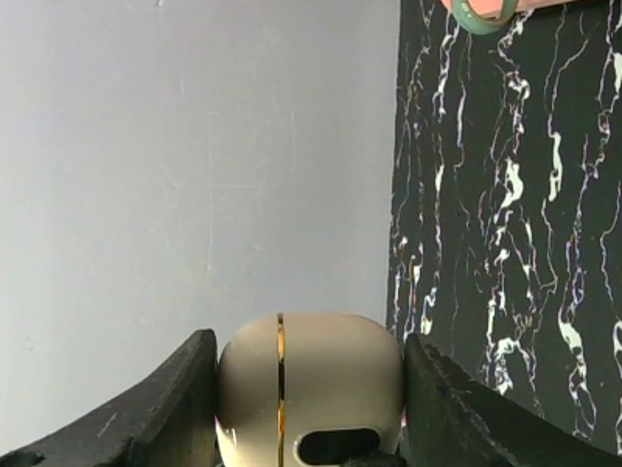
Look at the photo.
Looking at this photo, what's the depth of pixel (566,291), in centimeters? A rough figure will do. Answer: ~45 cm
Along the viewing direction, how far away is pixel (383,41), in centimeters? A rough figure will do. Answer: ~76 cm
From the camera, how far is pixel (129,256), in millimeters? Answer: ~702 mm
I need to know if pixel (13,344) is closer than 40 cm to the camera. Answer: no
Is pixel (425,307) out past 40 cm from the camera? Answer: yes
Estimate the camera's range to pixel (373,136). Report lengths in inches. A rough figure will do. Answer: ~31 in
